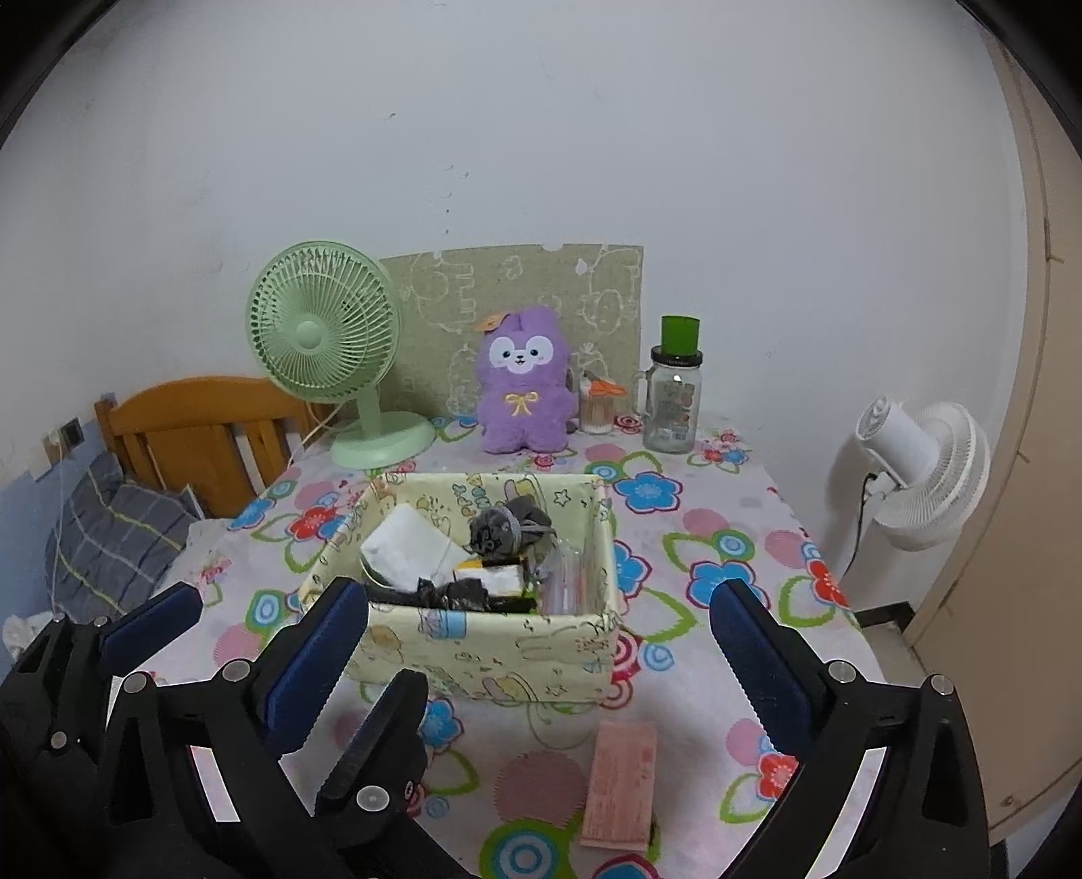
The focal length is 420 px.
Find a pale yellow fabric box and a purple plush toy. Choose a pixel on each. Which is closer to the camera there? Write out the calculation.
Pale yellow fabric box: pixel (505, 657), depth: about 22.5 cm
Purple plush toy: pixel (527, 404), depth: about 55.9 cm
Comparison: 22.5 < 55.9
Answer: pale yellow fabric box
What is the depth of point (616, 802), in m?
0.18
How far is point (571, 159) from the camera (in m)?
0.50
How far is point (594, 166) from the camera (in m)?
0.51
